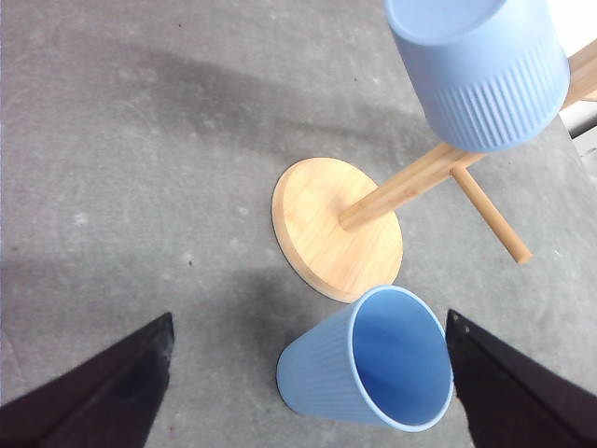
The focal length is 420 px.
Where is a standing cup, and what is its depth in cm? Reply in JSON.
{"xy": [373, 374], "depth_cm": 32.0}
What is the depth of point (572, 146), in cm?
88.0
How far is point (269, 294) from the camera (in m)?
0.35
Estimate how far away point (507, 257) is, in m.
0.57
